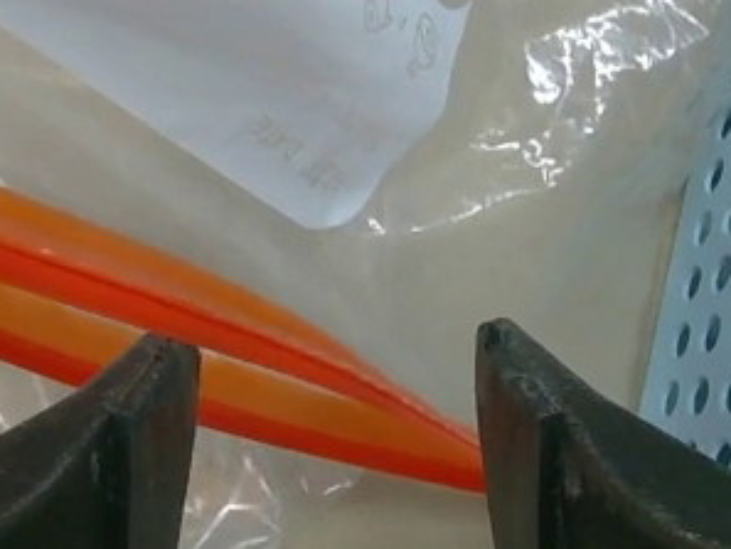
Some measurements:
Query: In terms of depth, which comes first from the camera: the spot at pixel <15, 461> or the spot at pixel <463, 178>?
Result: spot at pixel <15, 461>
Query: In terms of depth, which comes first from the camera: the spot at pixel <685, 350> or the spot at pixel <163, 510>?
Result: spot at pixel <163, 510>
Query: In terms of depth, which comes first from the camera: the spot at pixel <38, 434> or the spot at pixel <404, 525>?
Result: spot at pixel <38, 434>
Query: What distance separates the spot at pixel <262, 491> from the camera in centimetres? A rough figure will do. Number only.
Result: 24
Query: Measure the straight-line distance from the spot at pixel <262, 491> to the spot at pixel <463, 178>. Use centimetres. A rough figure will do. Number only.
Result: 10
